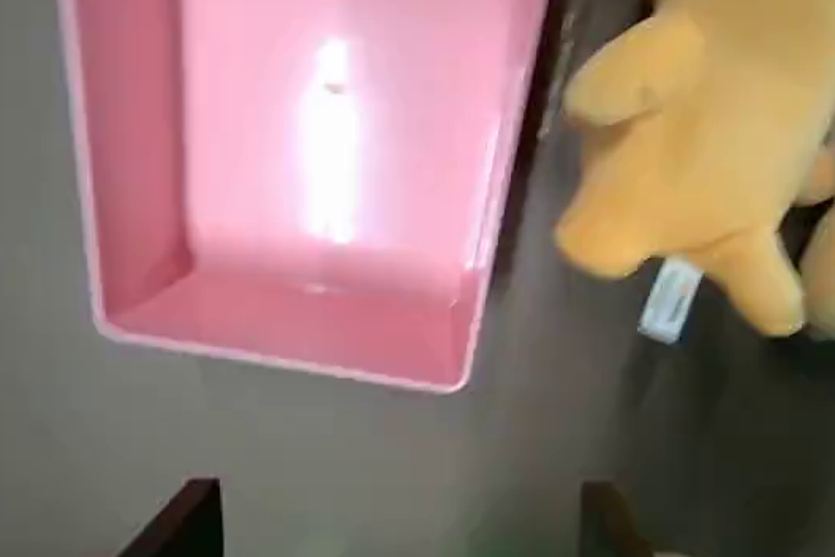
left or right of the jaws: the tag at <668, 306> right
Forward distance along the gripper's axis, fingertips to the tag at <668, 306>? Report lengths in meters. 0.191 m
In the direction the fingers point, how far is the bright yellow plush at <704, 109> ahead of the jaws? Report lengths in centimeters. 17.0 cm
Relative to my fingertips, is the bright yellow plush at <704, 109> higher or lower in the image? higher
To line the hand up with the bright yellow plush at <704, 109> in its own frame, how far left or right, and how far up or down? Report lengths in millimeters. right: 139 mm / up: 122 mm
